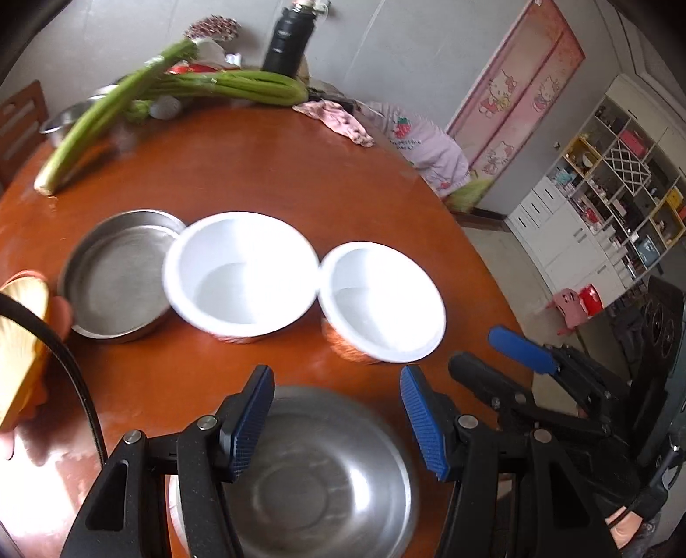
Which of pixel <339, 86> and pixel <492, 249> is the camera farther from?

Pixel <492, 249>

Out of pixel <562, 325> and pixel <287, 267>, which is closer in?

Pixel <287, 267>

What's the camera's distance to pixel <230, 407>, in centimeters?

Roughly 8.1 centimetres

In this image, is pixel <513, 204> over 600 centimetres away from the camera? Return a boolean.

False

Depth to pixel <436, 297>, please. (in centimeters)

Roughly 22.3 centimetres

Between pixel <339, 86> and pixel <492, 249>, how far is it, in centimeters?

Roughly 191.1 centimetres

